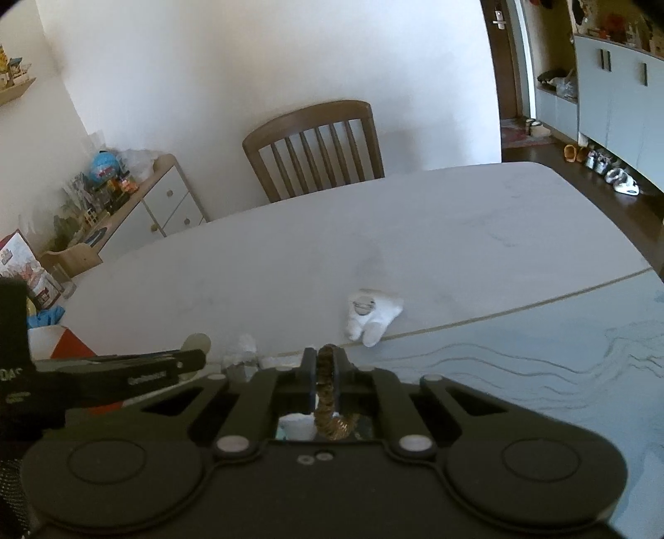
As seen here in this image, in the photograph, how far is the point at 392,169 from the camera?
1.200m

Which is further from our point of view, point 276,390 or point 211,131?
point 211,131

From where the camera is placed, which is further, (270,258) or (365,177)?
(365,177)

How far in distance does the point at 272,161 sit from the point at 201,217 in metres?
0.416

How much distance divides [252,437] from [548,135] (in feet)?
9.710

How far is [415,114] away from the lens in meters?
1.046

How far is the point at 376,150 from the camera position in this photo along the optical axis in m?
0.994

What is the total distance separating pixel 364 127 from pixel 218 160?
0.586 m

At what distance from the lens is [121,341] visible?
0.372m

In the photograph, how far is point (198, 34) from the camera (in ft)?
2.521

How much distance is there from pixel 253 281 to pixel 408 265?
18.7 centimetres

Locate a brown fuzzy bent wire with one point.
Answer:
(326, 398)

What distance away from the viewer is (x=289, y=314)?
32.0 centimetres

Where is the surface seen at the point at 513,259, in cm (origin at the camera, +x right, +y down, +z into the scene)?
(19.8, -2.2, 28.3)

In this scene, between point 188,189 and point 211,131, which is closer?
point 211,131

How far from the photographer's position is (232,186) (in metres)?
1.203

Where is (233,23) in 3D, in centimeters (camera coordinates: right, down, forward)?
(-32.2, -90.1, 76.4)

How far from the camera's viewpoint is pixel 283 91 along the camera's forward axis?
37.93 inches
